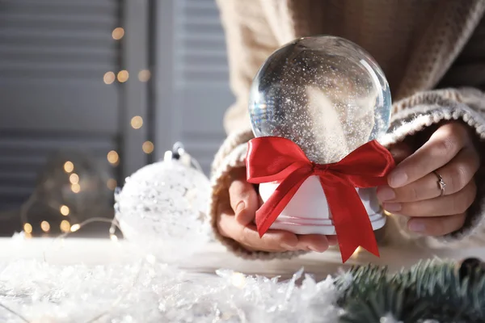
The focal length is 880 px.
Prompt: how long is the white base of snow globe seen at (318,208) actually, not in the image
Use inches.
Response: 3.4 inches.

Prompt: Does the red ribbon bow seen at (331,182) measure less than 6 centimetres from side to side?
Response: No.

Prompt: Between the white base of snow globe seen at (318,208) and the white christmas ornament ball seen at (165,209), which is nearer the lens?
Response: The white base of snow globe.

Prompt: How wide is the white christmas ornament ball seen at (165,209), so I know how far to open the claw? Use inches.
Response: 3.1 inches.

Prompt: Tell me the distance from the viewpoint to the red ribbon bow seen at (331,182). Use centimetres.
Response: 61.3 centimetres.

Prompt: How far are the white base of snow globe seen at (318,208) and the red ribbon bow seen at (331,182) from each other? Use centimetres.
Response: 2.2 centimetres.

